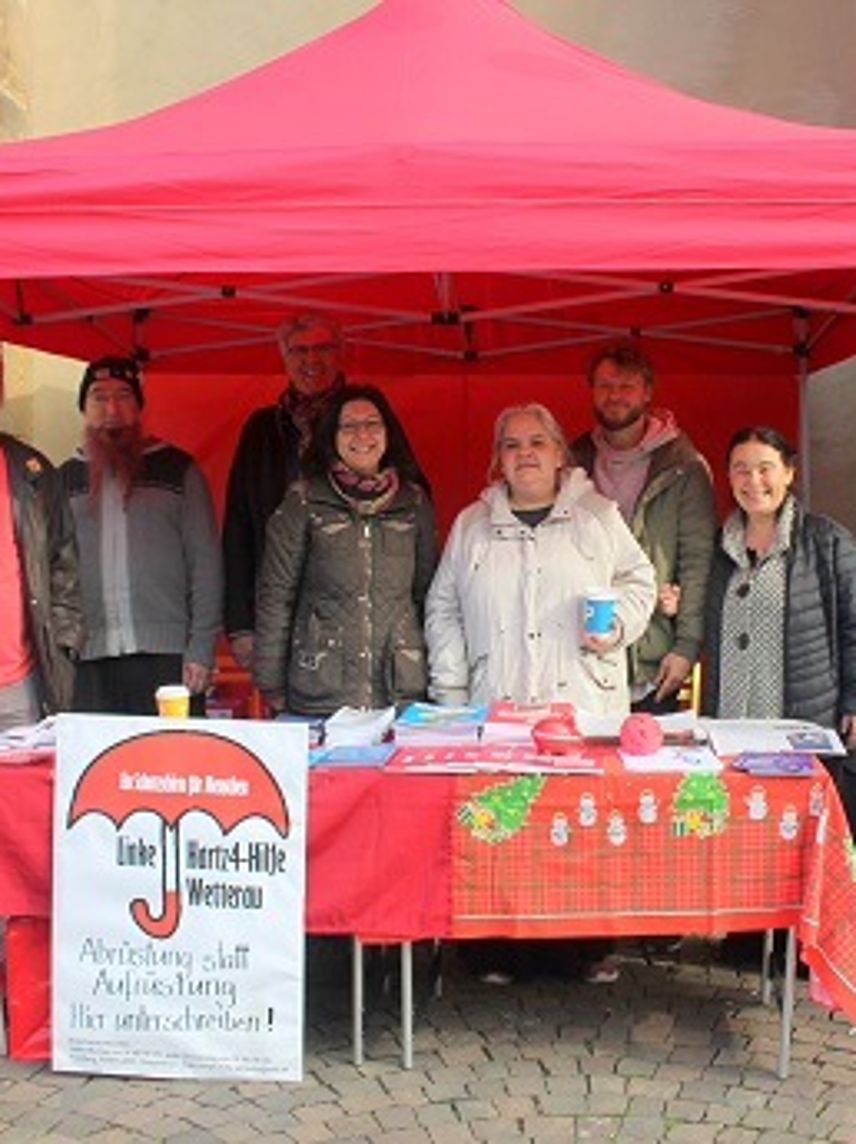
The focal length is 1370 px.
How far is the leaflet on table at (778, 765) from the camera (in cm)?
342.0
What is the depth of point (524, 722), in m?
3.769
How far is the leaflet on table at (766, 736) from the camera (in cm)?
366.8
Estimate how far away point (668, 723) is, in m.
3.732
